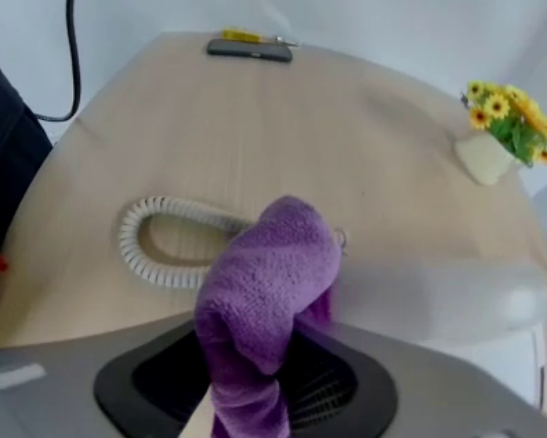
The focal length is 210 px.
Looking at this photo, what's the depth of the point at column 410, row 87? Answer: About 463 mm.
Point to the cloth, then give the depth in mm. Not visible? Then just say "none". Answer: column 271, row 281, 86 mm
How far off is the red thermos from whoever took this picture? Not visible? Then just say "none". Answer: none
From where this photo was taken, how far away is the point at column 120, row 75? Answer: About 252 mm.
